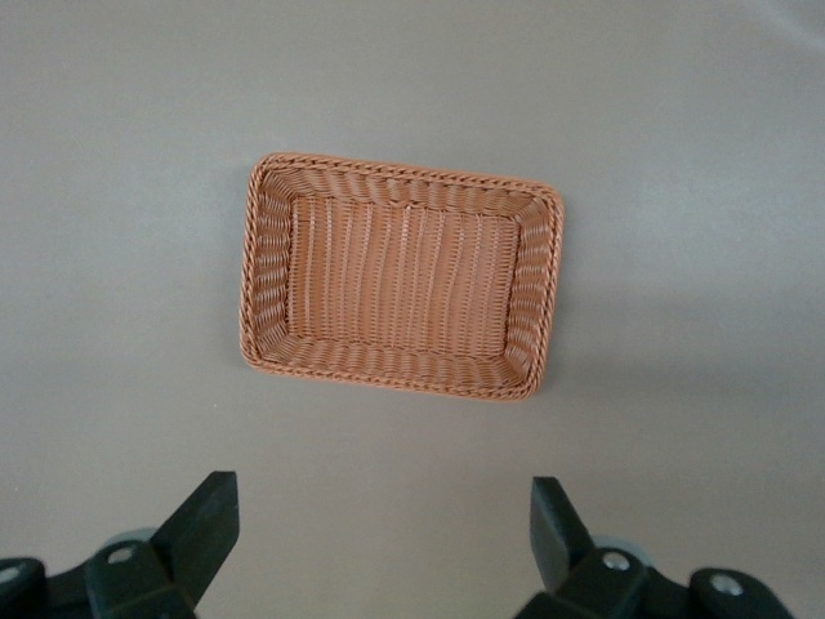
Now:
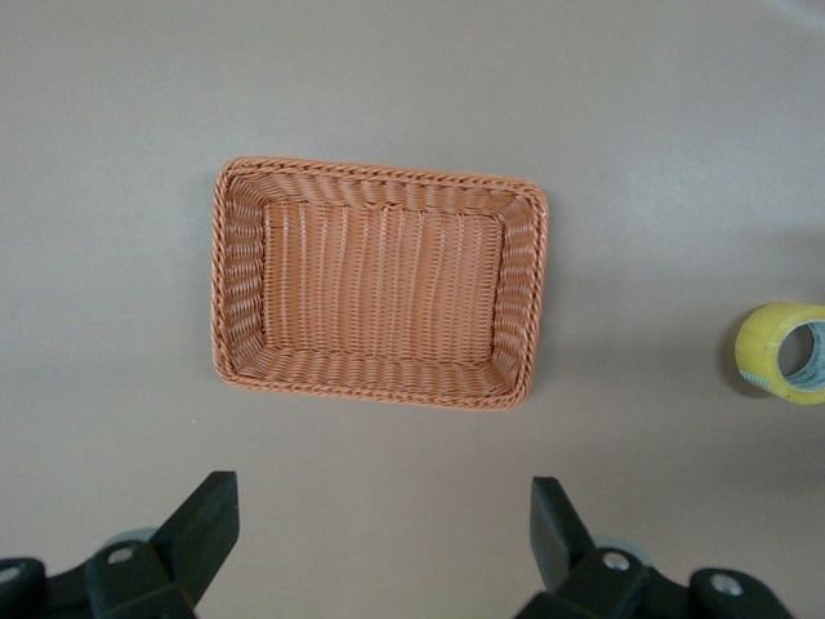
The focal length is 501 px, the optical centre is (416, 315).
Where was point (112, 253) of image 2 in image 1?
[146, 241]
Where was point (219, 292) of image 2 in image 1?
[249, 279]
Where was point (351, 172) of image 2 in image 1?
[378, 170]
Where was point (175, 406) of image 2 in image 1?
[199, 390]
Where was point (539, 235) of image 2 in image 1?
[554, 235]
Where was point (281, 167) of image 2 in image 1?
[313, 163]
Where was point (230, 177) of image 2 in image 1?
[264, 171]
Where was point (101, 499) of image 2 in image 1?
[123, 478]
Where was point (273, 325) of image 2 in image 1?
[297, 314]
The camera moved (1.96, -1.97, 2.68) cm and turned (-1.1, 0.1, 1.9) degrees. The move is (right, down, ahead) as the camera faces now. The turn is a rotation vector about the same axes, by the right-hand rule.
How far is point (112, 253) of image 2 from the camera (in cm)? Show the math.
Match in image 1: (146, 241)
Lens distortion: small
With the camera's turn undone = (146, 241) rotated by (1.1, -0.1, -1.9) degrees = (142, 240)
Shift in x = 142 - 112 = 30 px
Pixels from centre = 142 - 416 = -274 px
Depth = (focal length * move right - pixels from centre * move ahead) / shift = (501 * 1.96 - (-274) * 2.68) / 30 = (981.96 - (-734.32)) / 30 = 1716.28 / 30 = 57.2 cm
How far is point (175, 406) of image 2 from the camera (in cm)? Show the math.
Match in image 1: (199, 390)
Lens distortion: small
With the camera's turn undone = (199, 390) rotated by (1.1, -0.1, -1.9) degrees = (201, 387)
Shift in x = 201 - 175 = 26 px
Pixels from centre = 201 - 416 = -215 px
Depth = (focal length * move right - pixels from centre * move ahead) / shift = (501 * 1.96 - (-215) * 2.68) / 26 = (981.96 - (-576.2)) / 26 = 1558.16 / 26 = 59.9 cm
